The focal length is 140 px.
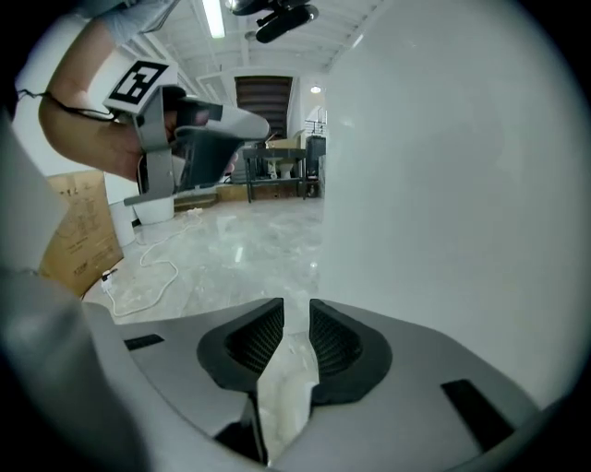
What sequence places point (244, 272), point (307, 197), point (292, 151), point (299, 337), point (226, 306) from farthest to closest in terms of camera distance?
1. point (307, 197)
2. point (292, 151)
3. point (244, 272)
4. point (226, 306)
5. point (299, 337)

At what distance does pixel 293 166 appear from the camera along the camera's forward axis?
9.619 ft

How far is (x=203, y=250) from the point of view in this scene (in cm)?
77.2

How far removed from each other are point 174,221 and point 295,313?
187.8cm

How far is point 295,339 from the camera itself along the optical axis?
0.315 m

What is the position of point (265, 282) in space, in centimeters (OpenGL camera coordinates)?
(-12.3, -20.3, -53.3)

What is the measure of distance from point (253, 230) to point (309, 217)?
59.1cm

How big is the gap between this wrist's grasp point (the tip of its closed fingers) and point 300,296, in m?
0.400

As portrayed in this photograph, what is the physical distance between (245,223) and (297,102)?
3115 mm

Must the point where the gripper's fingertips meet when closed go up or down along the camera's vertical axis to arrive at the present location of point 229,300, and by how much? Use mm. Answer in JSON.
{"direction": "down", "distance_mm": 190}

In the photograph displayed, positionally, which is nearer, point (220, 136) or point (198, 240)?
point (220, 136)

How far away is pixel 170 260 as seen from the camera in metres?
0.651

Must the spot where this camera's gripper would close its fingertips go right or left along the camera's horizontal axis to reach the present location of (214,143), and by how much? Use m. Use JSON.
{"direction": "left", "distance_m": 0.089}

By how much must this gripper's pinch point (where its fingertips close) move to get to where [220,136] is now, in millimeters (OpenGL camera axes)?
(-80, 162, -24)

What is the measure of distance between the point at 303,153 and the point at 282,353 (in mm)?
2402

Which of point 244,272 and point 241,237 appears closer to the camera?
point 244,272

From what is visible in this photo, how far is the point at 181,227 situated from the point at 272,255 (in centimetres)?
117.6

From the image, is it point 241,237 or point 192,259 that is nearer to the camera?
point 192,259

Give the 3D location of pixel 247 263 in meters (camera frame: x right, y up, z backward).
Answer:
(-0.243, -0.155, -0.659)

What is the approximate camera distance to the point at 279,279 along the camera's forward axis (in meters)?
0.550

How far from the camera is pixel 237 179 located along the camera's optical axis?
2728 millimetres

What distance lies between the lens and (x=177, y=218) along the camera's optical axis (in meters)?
1.570

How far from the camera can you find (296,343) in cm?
30.5

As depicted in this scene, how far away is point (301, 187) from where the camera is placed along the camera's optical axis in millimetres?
2760

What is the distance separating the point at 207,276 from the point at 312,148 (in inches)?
120.04

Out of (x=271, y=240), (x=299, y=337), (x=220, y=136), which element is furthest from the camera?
(x=271, y=240)

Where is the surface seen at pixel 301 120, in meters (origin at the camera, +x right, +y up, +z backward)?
(0.106, 2.326, -2.469)
